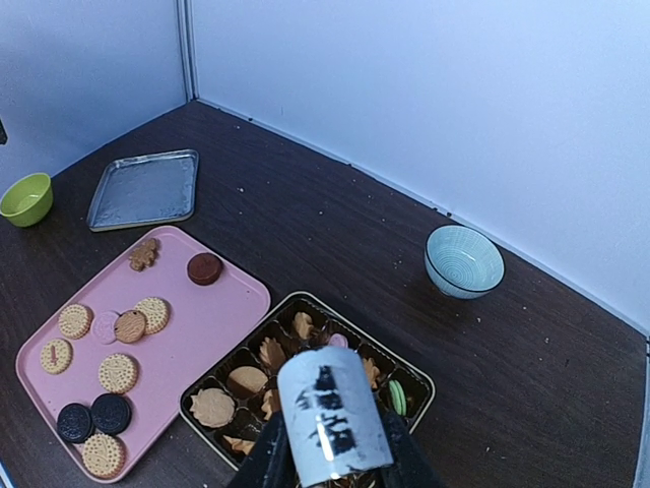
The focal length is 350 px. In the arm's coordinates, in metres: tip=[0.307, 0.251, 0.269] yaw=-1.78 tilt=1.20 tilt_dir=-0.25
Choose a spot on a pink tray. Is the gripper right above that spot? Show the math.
Pink tray: pixel (213, 315)
Where the gripper would land: (335, 426)
Offset right in the image ≈ -0.119 m
Offset up in the image ≈ 0.186 m
Image right, in the arm's axes = (cos(yaw), sin(yaw)) = (cos(-1.78), sin(-1.78)) = (-0.208, -0.978)
Image up, in the arm's axes = (-sin(yaw), cos(yaw)) = (0.978, -0.208)
Move = offset right * image right + offset up * image up = -0.119 * (-0.208, -0.978) + 0.186 * (0.978, -0.208) = (0.207, 0.078) m
Goal = tip + move = (0.307, 0.251) + (0.207, 0.078) = (0.514, 0.329) m
Distance to move = sqrt(0.207^2 + 0.078^2) = 0.221 m
Lined up (within 0.02 m)? 0.221 >= 0.02, so no
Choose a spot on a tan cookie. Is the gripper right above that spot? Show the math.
Tan cookie: pixel (57, 351)
Where the gripper would land: (335, 426)
Offset right in the image ≈ -0.314 m
Offset up in the image ≈ 0.102 m
Image right, in the arm's axes = (cos(yaw), sin(yaw)) = (cos(-1.78), sin(-1.78)) = (-0.208, -0.978)
Image up, in the arm's axes = (-sin(yaw), cos(yaw)) = (0.978, -0.208)
Move = offset right * image right + offset up * image up = -0.314 * (-0.208, -0.978) + 0.102 * (0.978, -0.208) = (0.165, 0.286) m
Goal = tip + move = (0.307, 0.251) + (0.165, 0.286) = (0.472, 0.537) m
Distance to move = sqrt(0.165^2 + 0.286^2) = 0.330 m
Lined up (within 0.02 m)? 0.330 >= 0.02, so no
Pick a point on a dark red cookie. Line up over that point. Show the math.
Dark red cookie: pixel (204, 266)
Where the gripper would land: (335, 426)
Offset right in the image ≈ -0.141 m
Offset up in the image ≈ 0.246 m
Image right, in the arm's axes = (cos(yaw), sin(yaw)) = (cos(-1.78), sin(-1.78)) = (-0.208, -0.978)
Image up, in the arm's axes = (-sin(yaw), cos(yaw)) = (0.978, -0.208)
Move = offset right * image right + offset up * image up = -0.141 * (-0.208, -0.978) + 0.246 * (0.978, -0.208) = (0.270, 0.087) m
Goal = tip + move = (0.307, 0.251) + (0.270, 0.087) = (0.577, 0.338) m
Distance to move = sqrt(0.270^2 + 0.087^2) = 0.284 m
Already lined up (within 0.02 m)? 0.284 >= 0.02, so no
